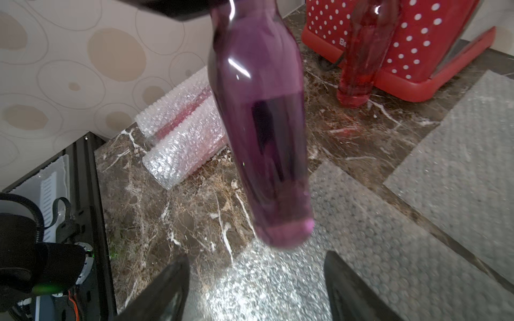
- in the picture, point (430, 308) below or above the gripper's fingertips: below
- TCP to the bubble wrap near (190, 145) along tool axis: 20.3 cm
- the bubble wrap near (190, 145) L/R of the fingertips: left
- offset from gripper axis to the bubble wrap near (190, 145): 10.7 cm to the left and 2.2 cm down
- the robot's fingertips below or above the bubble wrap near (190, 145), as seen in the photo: below
